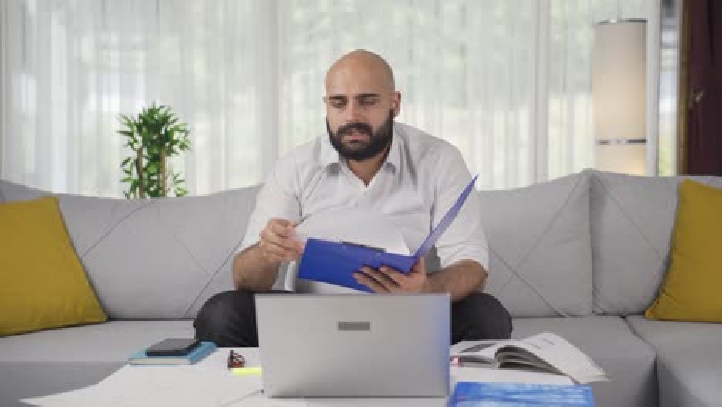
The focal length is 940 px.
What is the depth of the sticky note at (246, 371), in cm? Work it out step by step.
Edge pixels: (231, 371), (261, 370)
True size ≈ 5.1 cm
Size in pixels = sqrt((261 - 231)^2 + (371 - 370)^2) = 30 px
Distance from the camera = focal length * true size / size in pixels = 940 * 5.1 / 30 = 159.8 cm
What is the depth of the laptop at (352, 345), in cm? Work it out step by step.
Edge pixels: (258, 345), (450, 345)
True size ≈ 28.2 cm
Size in pixels = 450 - 258 = 192 px
Distance from the camera = focal length * true size / size in pixels = 940 * 28.2 / 192 = 138.1 cm
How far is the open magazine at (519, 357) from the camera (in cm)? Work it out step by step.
Edge pixels: (450, 351), (607, 375)
True size ≈ 27.3 cm
Size in pixels = sqrt((607 - 450)^2 + (375 - 351)^2) = 159 px
Distance from the camera = focal length * true size / size in pixels = 940 * 27.3 / 159 = 161.4 cm
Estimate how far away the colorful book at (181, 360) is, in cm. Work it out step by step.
Edge pixels: (128, 362), (215, 351)
True size ≈ 15.9 cm
Size in pixels = sqrt((215 - 128)^2 + (362 - 351)^2) = 88 px
Distance from the camera = focal length * true size / size in pixels = 940 * 15.9 / 88 = 169.8 cm
